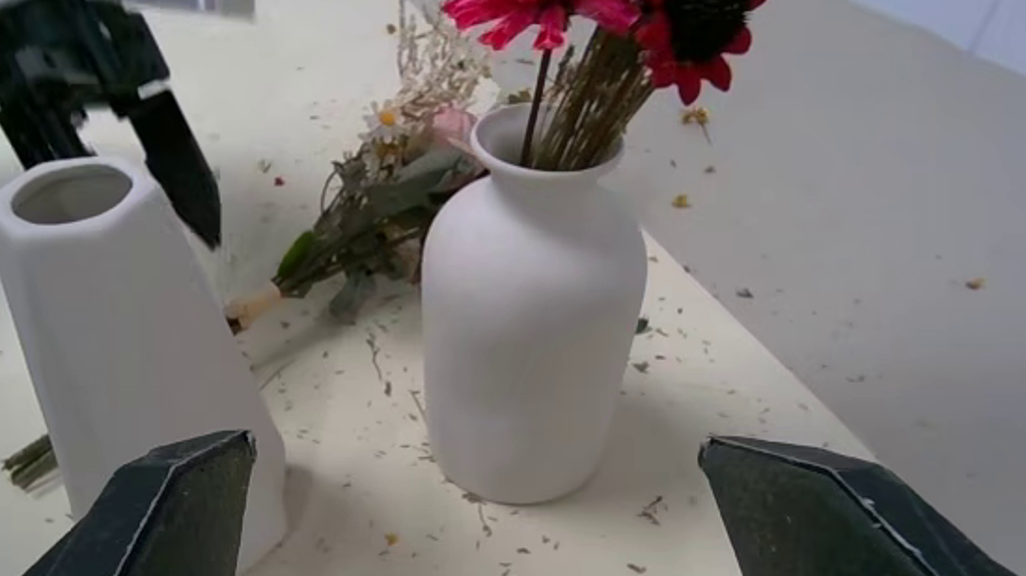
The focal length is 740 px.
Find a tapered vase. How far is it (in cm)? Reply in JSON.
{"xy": [122, 334], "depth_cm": 19.4}
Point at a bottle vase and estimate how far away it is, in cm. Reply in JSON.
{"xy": [532, 317], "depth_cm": 22.7}
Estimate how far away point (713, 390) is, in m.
0.339
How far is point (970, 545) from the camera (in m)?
0.065
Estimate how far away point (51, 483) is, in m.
0.299
